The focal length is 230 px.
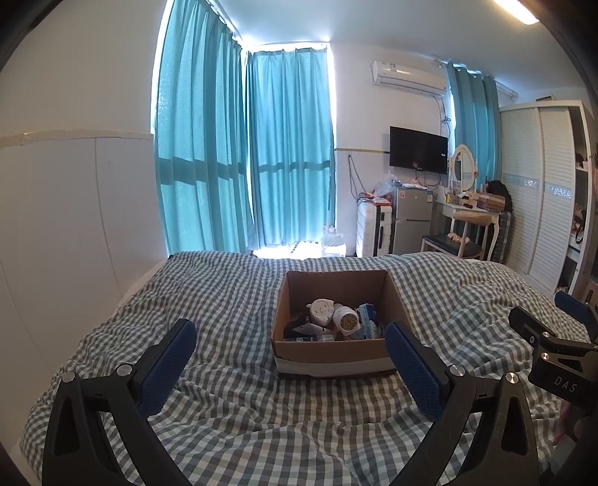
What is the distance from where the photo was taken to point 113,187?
58.6cm

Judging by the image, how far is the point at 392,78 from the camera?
5.519ft

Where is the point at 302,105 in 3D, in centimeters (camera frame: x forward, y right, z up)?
(210.6, 13.8, 162.9)

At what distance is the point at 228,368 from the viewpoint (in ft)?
1.176

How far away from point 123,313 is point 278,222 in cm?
219.7

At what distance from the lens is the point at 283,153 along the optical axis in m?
2.325

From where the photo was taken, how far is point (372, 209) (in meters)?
1.943

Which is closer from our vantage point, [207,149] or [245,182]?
[207,149]

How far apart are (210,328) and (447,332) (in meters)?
0.482

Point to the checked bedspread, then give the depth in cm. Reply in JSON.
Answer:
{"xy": [224, 299], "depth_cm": 55.8}

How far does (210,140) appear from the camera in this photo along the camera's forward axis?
139.4 centimetres

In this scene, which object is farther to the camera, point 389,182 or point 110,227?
point 389,182

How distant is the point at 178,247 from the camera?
120.7 centimetres

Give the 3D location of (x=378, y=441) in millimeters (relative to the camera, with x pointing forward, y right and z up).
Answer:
(218, 119, -250)

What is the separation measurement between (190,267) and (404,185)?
6.630ft

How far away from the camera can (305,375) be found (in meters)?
0.343

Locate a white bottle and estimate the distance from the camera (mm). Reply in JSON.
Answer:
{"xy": [345, 318], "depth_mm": 385}

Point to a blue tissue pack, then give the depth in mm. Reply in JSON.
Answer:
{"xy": [368, 321], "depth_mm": 392}

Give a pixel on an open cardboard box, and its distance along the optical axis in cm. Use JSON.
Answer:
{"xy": [329, 353], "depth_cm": 31.4}

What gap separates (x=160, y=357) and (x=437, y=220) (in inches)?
106.64

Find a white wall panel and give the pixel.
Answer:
(67,224)

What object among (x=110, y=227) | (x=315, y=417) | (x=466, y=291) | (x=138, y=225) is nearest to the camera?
(x=315, y=417)
